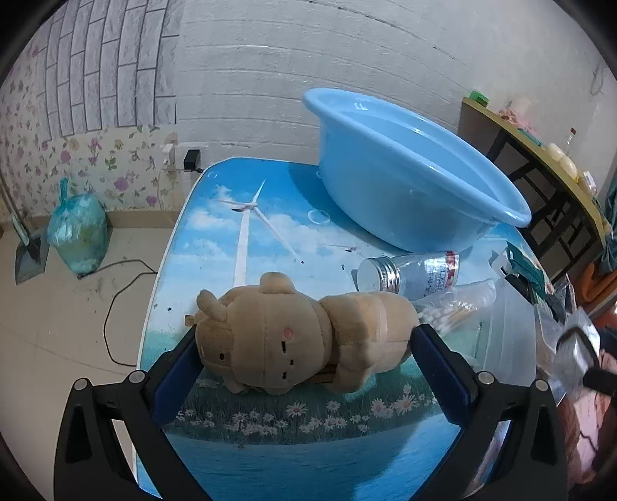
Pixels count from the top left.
distance from the point at <282, 301> to the point at <275, 89>?
a: 646 millimeters
b: 953 millimeters
a
Taking 50 millimeters as the threshold, is the point at <386, 343> beyond it from the camera?
a: No
b: Yes
b
How far is the point at <282, 301> from where the picture was taken?
a: 180 millimeters
b: 94 millimeters
b
